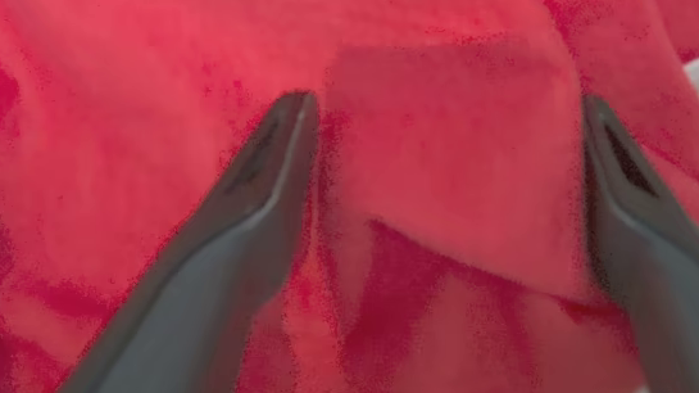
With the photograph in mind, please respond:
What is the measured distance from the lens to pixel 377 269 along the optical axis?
0.107m

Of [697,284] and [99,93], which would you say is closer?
[697,284]

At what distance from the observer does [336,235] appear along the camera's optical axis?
0.351 ft

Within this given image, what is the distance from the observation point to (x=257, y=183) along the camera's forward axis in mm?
91

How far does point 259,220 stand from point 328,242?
0.024 meters

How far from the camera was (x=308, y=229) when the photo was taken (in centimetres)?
10.5

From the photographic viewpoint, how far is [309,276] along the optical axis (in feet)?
0.349

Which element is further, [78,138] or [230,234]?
[78,138]

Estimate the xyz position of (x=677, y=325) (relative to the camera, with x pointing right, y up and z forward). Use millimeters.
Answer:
(37, -15, 70)

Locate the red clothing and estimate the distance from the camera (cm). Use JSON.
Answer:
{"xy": [118, 19], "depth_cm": 10.5}

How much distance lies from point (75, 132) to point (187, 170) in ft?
0.067

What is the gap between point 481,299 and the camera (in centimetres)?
10.2

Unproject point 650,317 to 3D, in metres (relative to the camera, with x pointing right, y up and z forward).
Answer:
(0.037, -0.015, 0.076)

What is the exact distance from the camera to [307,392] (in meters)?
0.109

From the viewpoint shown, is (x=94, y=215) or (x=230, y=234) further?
(x=94, y=215)

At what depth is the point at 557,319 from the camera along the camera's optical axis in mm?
96
